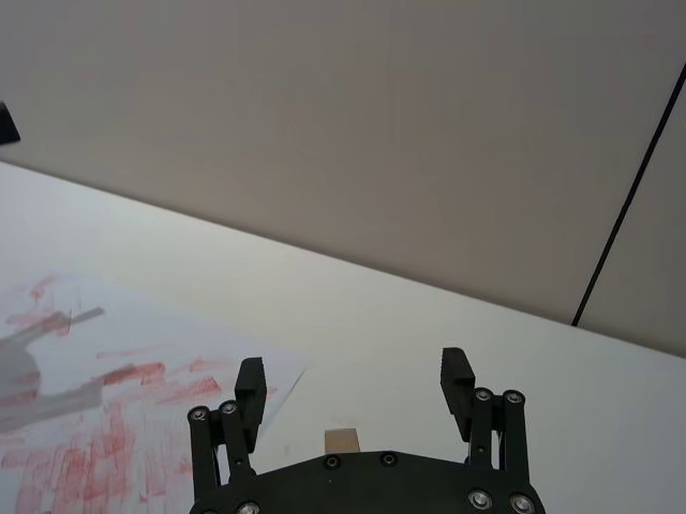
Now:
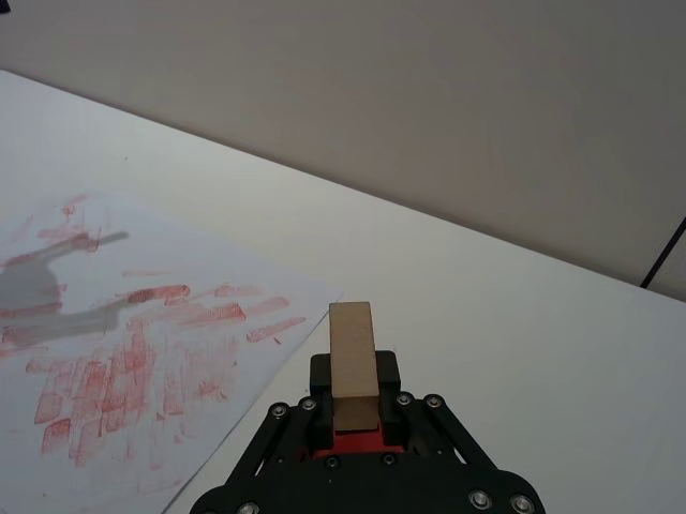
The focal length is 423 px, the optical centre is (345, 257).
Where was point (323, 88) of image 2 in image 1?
[281, 163]
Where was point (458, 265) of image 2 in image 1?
[415, 321]
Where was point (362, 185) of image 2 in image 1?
[323, 249]
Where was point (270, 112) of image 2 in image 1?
[232, 185]
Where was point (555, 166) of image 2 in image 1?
[493, 226]
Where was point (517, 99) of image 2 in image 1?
[454, 170]
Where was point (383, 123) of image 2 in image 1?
[338, 193]
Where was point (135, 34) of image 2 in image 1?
[99, 116]
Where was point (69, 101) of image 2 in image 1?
[30, 178]
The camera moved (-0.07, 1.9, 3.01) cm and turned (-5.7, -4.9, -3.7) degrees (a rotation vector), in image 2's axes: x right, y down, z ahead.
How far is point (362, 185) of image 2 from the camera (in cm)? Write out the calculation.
Match in image 1: (323, 249)
Lens distortion: small
Without the rotation = (323, 249) rotated by (5.7, 4.9, 3.7) degrees = (361, 206)
Parallax in y = 206 - 185 = 21 px
Pixels from centre = 206 - 257 = -51 px
Depth = (focal length * move down - pixels from centre * move ahead) / parallax = (423 * 1.9 - (-51) * 3.01) / 21 = (803.7 - (-153.51)) / 21 = 957.21 / 21 = 45.6 cm
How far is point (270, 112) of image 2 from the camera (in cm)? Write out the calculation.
Match in image 1: (232, 185)
Lens distortion: small
Without the rotation = (232, 185) rotated by (5.7, 4.9, 3.7) degrees = (274, 137)
Parallax in y = 137 - 112 = 25 px
Pixels from centre = 137 - 257 = -120 px
Depth = (focal length * move down - pixels from centre * move ahead) / parallax = (423 * 1.9 - (-120) * 3.01) / 25 = (803.7 - (-361.2)) / 25 = 1164.9 / 25 = 46.6 cm
